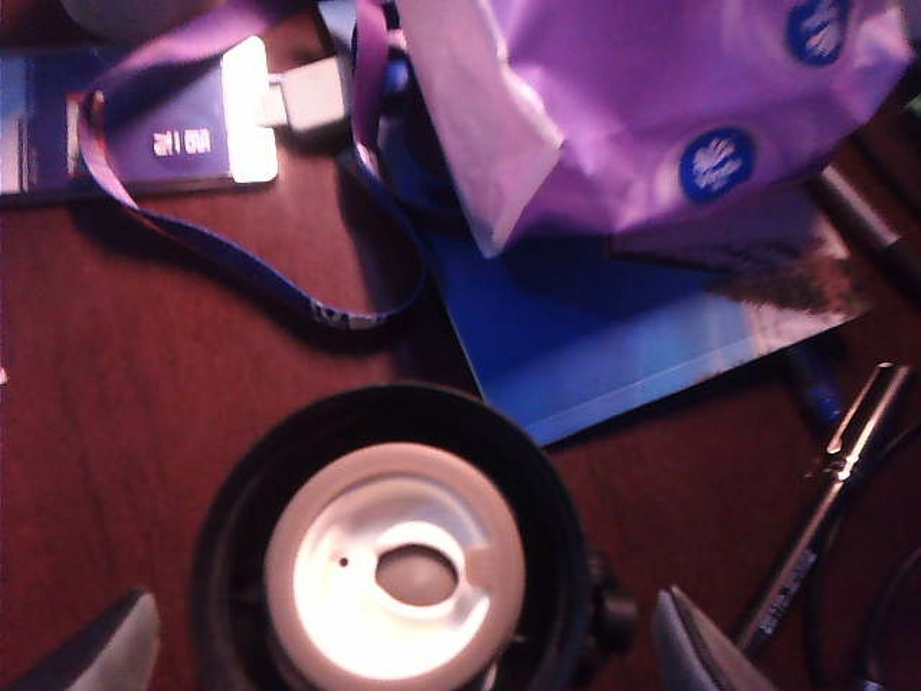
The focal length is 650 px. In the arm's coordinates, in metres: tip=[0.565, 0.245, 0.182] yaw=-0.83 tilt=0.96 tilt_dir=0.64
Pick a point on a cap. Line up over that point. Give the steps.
Cap: at (396, 563)
Where the gripper would land: (405, 599)
Offset right in the image ≈ -0.002 m
Offset up in the image ≈ 0.006 m
Image right, in the arm's axes = (cos(yaw), sin(yaw)) = (cos(-0.83), sin(-0.83)) = (0.675, -0.738)
Image up, in the arm's axes = (-sin(yaw), cos(yaw)) = (0.738, 0.675)
Move = offset right * image right + offset up * image up = -0.002 * (0.675, -0.738) + 0.006 * (0.738, 0.675) = (0.003, 0.006) m
Goal = tip + move = (0.565, 0.245) + (0.003, 0.006) = (0.568, 0.251) m
Length of the move = sqrt(0.003^2 + 0.006^2) = 0.007 m
Lined up already (within 0.02 m)? 0.007 < 0.02, so yes
